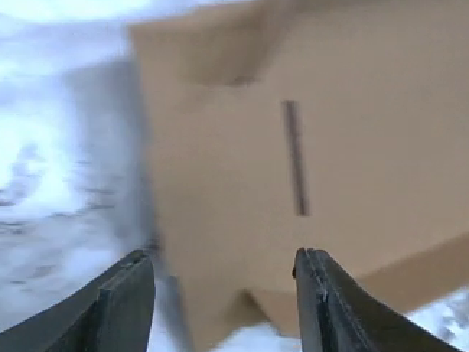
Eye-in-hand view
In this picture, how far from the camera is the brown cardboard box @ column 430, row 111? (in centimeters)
25.7 centimeters

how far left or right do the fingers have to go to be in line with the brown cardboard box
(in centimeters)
right by 9.0 centimeters

